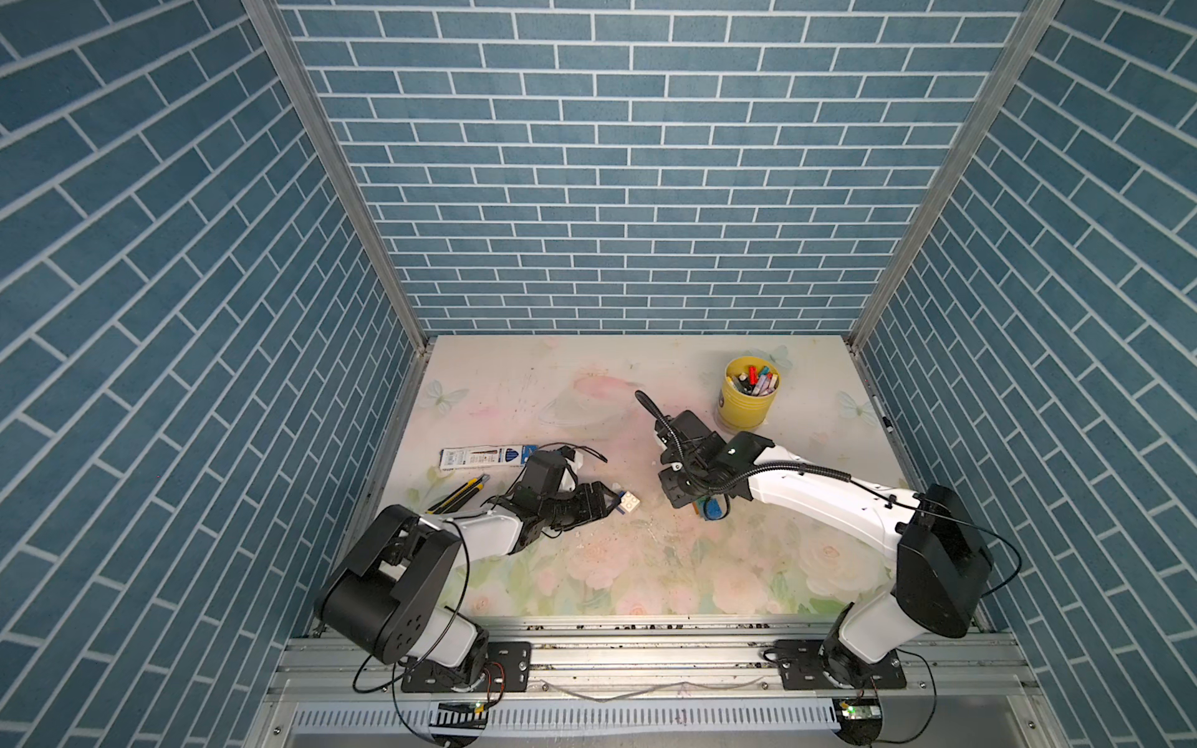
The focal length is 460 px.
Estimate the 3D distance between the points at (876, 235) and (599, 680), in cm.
106.0
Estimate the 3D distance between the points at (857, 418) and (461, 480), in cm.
91.5
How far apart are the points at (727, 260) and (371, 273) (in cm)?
82.1
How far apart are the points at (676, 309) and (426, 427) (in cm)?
67.7
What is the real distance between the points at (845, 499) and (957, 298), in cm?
65.7
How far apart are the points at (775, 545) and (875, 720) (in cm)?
29.2
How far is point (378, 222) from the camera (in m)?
0.999
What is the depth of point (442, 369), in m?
1.176
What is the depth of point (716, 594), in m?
0.830
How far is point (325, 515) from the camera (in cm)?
87.4
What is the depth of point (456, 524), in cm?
52.7
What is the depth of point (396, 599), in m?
0.444
